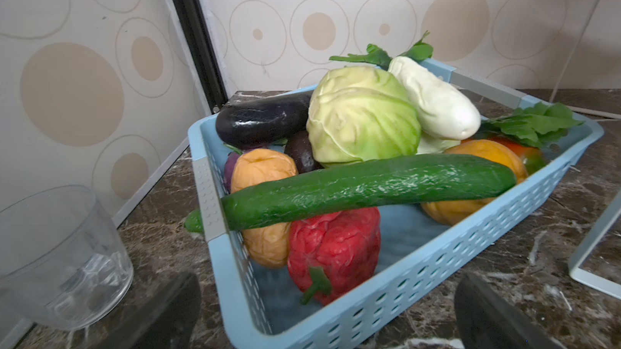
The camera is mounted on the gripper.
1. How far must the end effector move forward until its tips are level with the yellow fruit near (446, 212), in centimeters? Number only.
9.5
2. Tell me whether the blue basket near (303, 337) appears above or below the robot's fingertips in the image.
below
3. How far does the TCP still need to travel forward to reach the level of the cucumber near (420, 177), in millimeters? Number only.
70
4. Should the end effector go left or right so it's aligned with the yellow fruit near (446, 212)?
right
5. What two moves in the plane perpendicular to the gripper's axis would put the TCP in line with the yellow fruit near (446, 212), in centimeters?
9.6 right, 5.0 down
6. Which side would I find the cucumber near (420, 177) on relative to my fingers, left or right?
right
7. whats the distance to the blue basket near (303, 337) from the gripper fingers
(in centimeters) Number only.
2.7
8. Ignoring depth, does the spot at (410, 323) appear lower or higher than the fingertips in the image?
lower
